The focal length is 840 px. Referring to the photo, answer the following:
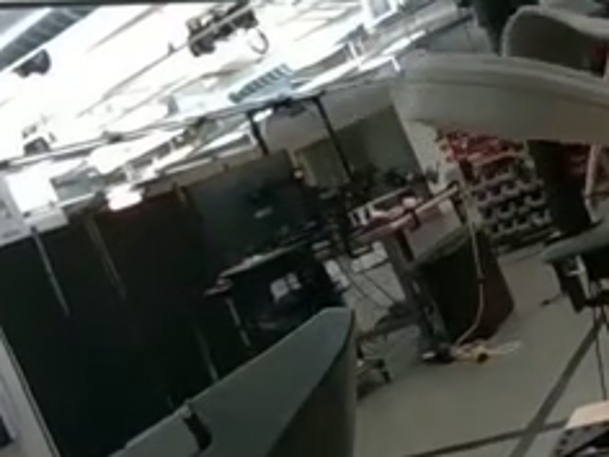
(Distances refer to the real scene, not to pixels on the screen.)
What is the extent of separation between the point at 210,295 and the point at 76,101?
1492mm

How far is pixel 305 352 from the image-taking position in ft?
0.30

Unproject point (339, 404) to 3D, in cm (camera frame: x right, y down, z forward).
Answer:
(0.4, 1.9, 9.3)

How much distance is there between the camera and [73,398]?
5.31 meters

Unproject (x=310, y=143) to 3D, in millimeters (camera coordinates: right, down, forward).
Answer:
(59, -558, 5501)

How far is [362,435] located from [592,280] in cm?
341.7

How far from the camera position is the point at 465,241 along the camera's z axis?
5325 millimetres

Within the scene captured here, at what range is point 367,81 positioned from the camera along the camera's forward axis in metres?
5.52

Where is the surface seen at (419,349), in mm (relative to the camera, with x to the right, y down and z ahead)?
(747, 773, 5342)

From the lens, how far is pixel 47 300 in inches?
211.03

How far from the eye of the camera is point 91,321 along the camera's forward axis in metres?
5.37

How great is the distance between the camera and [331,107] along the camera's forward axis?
551.8cm

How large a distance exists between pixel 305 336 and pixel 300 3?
18.355 ft

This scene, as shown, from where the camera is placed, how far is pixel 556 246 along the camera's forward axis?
117.8 cm

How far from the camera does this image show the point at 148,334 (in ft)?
17.64

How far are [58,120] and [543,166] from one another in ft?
15.61
